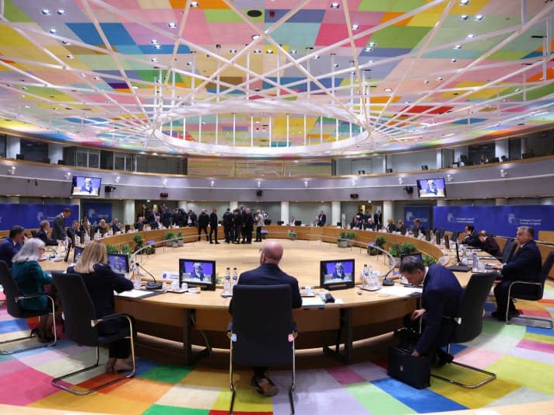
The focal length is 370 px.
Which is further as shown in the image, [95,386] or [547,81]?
[547,81]

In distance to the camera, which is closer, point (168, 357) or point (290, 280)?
point (290, 280)

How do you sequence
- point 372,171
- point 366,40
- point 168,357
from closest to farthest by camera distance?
point 168,357, point 366,40, point 372,171

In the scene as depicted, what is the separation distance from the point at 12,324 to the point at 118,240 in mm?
6766

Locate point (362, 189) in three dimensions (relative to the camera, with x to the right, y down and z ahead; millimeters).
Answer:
(5172, -1112, 22405)

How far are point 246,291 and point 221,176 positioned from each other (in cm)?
2125

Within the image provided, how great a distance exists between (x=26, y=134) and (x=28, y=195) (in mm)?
3006

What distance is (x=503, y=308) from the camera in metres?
5.94

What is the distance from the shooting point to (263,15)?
6984mm

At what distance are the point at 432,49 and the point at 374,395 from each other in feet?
19.9

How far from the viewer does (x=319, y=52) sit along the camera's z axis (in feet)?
23.1

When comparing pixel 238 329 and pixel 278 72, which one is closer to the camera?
pixel 238 329

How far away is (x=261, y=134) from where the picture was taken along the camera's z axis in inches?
776

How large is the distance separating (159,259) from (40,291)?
7.28 metres

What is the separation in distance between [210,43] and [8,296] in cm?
635

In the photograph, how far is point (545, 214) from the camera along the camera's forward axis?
47.1ft

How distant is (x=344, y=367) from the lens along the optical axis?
4132 millimetres

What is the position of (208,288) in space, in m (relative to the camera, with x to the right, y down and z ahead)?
(-0.88, 1.05, 4.68)

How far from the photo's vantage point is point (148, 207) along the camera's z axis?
74.9 ft

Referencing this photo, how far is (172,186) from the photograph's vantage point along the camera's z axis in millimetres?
22405

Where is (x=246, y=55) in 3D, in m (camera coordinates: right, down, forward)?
(-0.76, -3.74, 8.97)

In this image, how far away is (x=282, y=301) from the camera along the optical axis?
9.95ft

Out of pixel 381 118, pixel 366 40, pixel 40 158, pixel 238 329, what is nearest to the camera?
pixel 238 329
